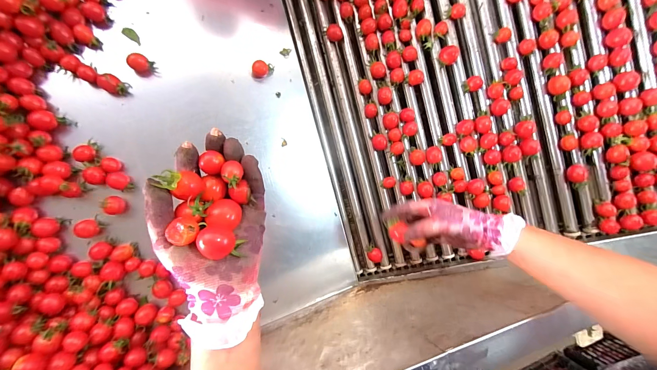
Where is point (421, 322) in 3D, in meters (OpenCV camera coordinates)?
(0.134, 0.198, 0.398)

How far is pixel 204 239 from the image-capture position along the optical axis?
0.23 metres

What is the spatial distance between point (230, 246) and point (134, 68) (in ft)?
1.29

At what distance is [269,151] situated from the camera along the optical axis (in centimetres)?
52.1

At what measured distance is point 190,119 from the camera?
0.49 metres

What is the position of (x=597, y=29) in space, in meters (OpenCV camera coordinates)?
(0.447, -0.259, 0.461)

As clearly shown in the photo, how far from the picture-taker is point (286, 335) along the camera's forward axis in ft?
1.49

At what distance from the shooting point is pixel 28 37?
0.40 m

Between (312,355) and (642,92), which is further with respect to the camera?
(642,92)

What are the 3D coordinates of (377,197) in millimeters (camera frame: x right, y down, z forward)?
(102, 26, 575)

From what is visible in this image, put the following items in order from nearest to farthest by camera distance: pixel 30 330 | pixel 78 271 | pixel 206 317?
pixel 206 317 < pixel 30 330 < pixel 78 271

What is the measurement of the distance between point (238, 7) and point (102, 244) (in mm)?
468

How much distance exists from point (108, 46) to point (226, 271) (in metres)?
0.45

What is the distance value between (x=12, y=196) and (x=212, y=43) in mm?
377

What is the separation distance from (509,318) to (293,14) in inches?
25.05

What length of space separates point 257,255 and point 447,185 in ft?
1.34

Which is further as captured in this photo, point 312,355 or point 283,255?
point 283,255

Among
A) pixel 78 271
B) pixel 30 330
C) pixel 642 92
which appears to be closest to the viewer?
pixel 30 330

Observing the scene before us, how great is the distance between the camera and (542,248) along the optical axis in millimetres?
341

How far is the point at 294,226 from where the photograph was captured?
0.54 metres

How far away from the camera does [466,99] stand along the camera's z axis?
1.693 ft

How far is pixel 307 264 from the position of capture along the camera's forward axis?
543 mm

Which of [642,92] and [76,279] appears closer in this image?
[76,279]
